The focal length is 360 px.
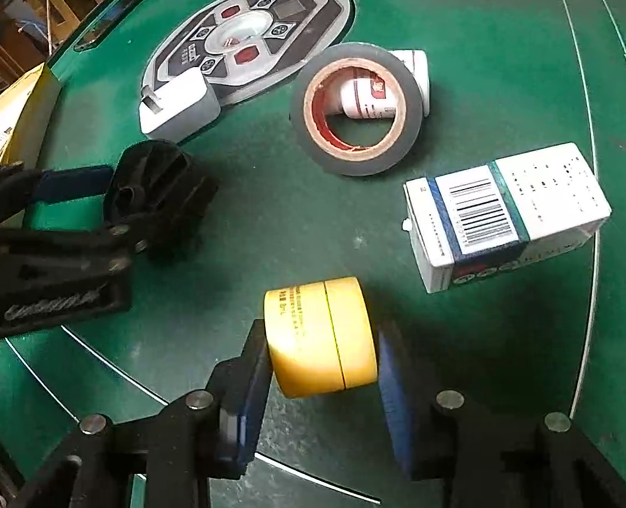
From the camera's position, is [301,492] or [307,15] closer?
[301,492]

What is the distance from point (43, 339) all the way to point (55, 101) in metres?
0.30

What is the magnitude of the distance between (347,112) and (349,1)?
146 mm

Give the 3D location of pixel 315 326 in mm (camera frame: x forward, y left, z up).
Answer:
(110, -1, -23)

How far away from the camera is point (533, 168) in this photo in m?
0.12

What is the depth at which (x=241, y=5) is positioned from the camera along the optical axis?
10.98 inches

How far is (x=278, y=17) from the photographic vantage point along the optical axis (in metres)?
0.25

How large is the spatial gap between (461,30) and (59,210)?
33.0cm

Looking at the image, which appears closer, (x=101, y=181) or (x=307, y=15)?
(x=101, y=181)

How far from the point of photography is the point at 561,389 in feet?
0.37

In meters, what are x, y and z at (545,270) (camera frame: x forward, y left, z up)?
(0.133, -0.100, -0.008)

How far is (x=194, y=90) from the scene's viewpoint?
0.20m

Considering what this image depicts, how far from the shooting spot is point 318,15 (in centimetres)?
23.8

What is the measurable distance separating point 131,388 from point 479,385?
166 mm

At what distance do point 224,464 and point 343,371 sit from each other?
0.169ft

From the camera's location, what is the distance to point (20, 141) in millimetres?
256

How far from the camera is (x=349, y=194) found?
6.75 inches

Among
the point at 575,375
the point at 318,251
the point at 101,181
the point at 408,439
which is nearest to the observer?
the point at 408,439

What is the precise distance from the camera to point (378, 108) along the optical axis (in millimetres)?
163

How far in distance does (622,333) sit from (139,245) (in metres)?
0.22

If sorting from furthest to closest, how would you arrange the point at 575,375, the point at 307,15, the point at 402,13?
the point at 307,15, the point at 402,13, the point at 575,375

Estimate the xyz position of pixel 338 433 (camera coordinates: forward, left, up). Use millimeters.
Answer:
(134, -10, -73)
